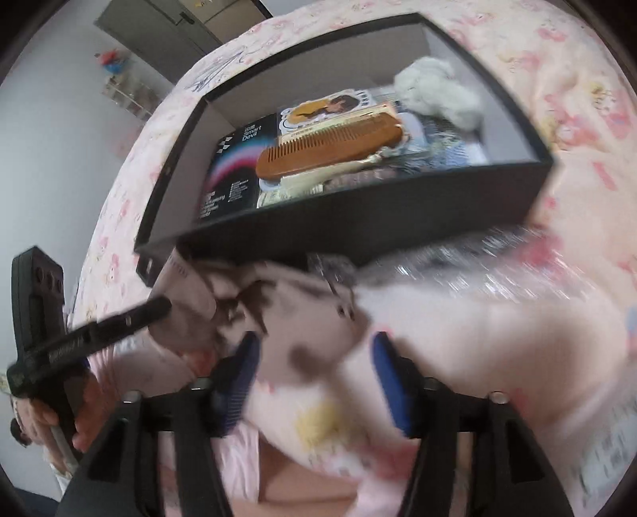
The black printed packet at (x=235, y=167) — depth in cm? I'd estimate 24.6 centimeters.
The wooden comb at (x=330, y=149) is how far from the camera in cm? It's 17.3 centimeters away.
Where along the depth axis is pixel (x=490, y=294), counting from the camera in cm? The camera is 12.2 centimeters from pixel (x=490, y=294).
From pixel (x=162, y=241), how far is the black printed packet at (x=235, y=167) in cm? That's roughly 12.4 centimeters.
